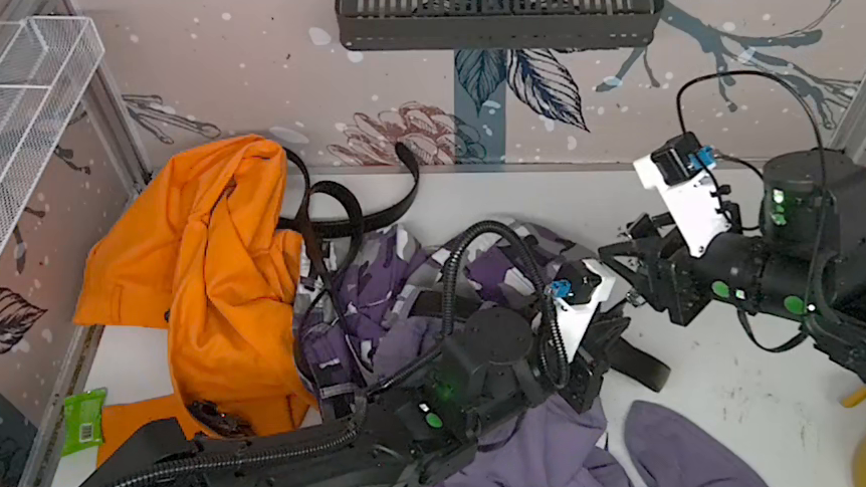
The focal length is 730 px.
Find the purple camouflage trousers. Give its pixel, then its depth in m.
(373, 304), 0.975 m
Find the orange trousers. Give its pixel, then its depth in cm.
(207, 256), 96.4 cm
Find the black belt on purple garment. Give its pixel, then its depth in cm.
(584, 393), 66.5 cm
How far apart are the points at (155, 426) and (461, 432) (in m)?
0.257
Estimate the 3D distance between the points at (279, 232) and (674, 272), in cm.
62.8
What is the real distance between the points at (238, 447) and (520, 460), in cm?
38.6
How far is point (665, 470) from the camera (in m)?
0.871
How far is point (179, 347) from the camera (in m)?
0.933
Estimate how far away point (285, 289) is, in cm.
102.3
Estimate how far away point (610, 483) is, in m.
0.853
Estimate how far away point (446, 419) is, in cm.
63.5
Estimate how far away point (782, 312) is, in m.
0.539
